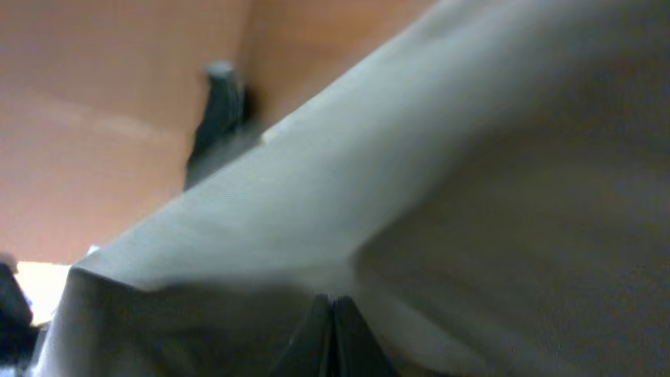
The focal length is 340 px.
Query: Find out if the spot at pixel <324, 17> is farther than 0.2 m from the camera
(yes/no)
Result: yes
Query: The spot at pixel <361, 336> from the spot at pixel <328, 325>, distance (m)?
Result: Close to 0.009 m.
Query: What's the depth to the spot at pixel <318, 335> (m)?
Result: Roughly 0.068 m from the viewpoint.
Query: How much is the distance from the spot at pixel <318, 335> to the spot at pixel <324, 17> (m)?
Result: Roughly 0.358 m.
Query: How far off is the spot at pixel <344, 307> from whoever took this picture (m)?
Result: The spot at pixel <344, 307> sits about 0.083 m away.
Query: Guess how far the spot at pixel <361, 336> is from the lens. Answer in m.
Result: Looks like 0.068 m.
